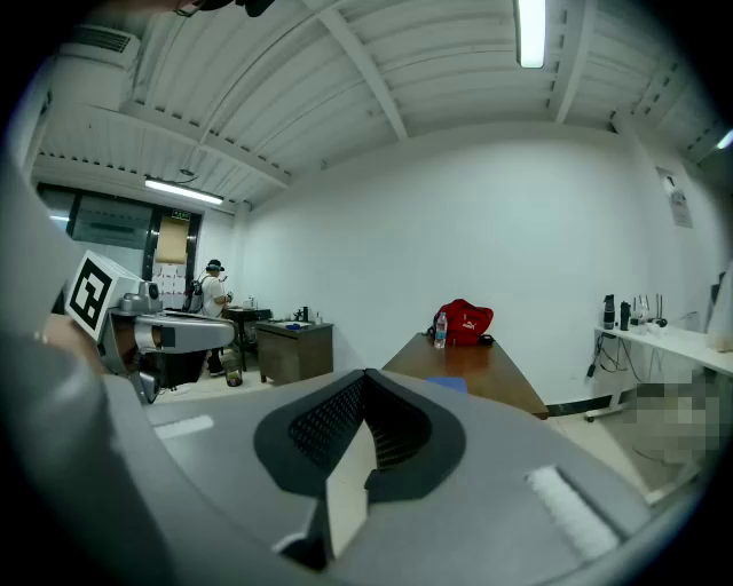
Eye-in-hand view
(1) Is it pixel (x=291, y=267) or pixel (x=363, y=195) that's farther from the camera?
Solution: I'd go with pixel (x=291, y=267).
(2) What's the length of the vector from pixel (x=363, y=195) to pixel (x=441, y=237)?
Solution: It's about 0.91 meters.
(3) Give me the range from the camera to pixel (x=423, y=197).
Solution: Depth: 1.36 meters.
(4) Do you think pixel (x=330, y=182) or pixel (x=263, y=309) is closer to the camera?
Solution: Going with pixel (x=330, y=182).
(5) Is distance camera to pixel (x=441, y=237) smaller than 2 meters? (yes/no)
Solution: yes
